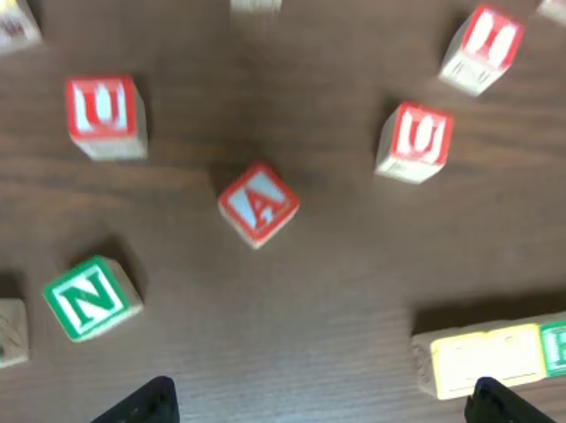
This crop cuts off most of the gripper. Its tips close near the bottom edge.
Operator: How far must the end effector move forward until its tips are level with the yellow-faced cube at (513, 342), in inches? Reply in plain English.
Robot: Counting only the direction the gripper points, the yellow-faced cube at (513, 342) is ahead of the jaw tips by 4.7 inches.
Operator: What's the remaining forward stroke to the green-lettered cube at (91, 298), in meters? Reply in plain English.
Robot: Counting only the direction the gripper points, the green-lettered cube at (91, 298) is ahead of the jaw tips by 0.102 meters.
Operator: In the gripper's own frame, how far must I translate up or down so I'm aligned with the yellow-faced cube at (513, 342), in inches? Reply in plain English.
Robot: For the arm to point straight at the yellow-faced cube at (513, 342), its up/down shift in the gripper frame is 3.1 inches down.
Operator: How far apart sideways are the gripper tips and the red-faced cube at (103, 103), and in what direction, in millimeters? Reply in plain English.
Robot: Compared with the fingertips, the red-faced cube at (103, 103) sits off to the side by 102 millimeters to the left.
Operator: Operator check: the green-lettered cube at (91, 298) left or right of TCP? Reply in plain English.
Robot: Relative to the gripper, the green-lettered cube at (91, 298) is on the left.
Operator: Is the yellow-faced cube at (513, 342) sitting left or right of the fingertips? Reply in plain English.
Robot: To bring the tool in line with the yellow-faced cube at (513, 342), nudge it right.
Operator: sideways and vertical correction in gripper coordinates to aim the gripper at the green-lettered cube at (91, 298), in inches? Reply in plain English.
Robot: The in-plane displacement from the gripper axis to the green-lettered cube at (91, 298) amounts to 4.1 inches to the left and 1.6 inches down.
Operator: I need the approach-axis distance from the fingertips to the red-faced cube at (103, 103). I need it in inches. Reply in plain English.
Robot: Measured along the approach axis, the fingertips are short of the red-faced cube at (103, 103) by 6.0 inches.
